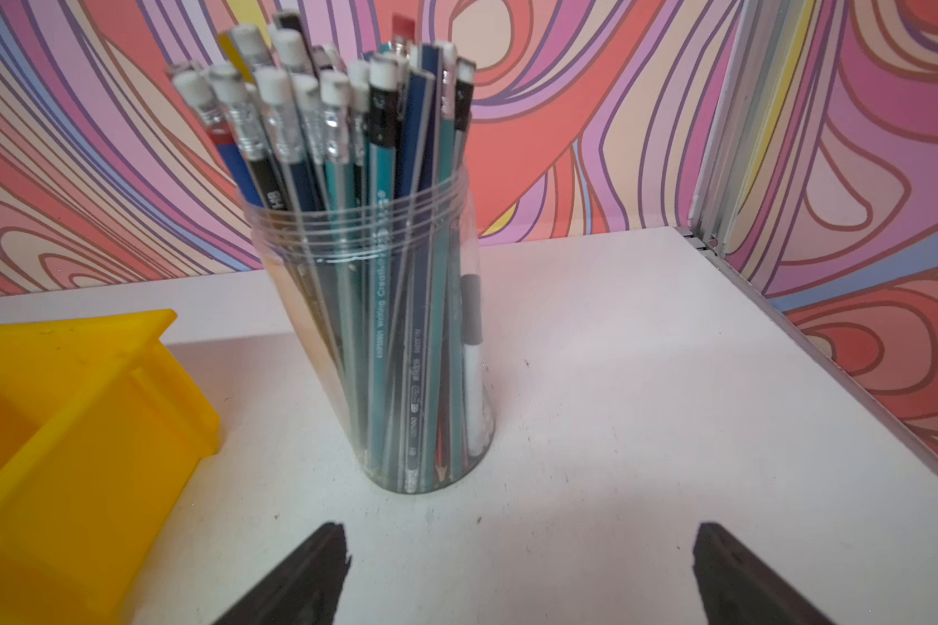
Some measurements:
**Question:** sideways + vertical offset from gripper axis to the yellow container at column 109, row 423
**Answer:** 7.1 inches to the left / 0.9 inches down

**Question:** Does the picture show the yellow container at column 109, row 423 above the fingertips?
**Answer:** yes

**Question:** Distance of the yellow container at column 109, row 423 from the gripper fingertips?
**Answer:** 7.7 inches

